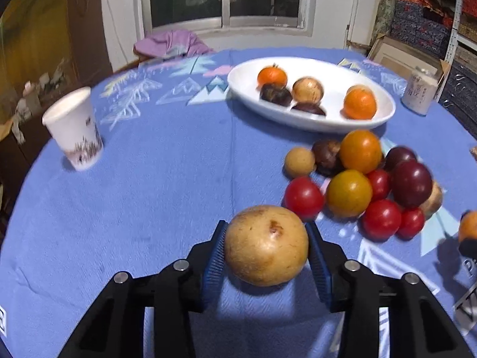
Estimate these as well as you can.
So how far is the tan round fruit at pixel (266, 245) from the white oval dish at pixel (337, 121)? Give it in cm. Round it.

~15 centimeters

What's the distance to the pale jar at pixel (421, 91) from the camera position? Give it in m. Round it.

~0.29 meters

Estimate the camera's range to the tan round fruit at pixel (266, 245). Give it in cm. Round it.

~9 centimeters

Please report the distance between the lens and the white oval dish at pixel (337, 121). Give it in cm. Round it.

~20 centimeters

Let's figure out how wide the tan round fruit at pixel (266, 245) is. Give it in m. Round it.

~0.04 meters

